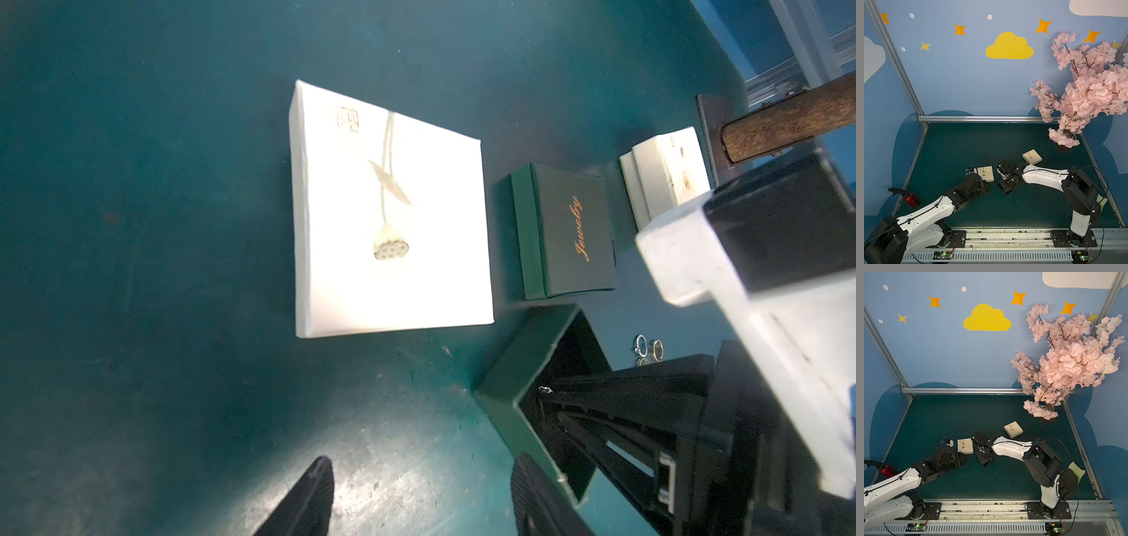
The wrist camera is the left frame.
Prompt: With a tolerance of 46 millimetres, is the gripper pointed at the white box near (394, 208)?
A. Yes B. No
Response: B.

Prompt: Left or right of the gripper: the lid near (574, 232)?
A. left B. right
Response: B.

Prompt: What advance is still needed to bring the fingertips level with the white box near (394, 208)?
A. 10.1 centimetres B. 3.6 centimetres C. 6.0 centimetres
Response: C.

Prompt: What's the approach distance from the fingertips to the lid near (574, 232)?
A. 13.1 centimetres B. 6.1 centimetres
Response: A.

